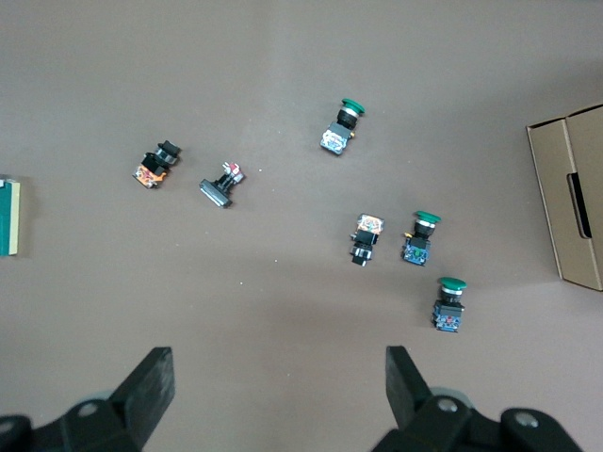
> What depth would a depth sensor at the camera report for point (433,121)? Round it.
roughly 22 inches
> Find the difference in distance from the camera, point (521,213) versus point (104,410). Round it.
roughly 18 inches
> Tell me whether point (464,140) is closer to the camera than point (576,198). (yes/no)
no
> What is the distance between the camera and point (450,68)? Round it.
roughly 22 inches
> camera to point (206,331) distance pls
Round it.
roughly 24 inches
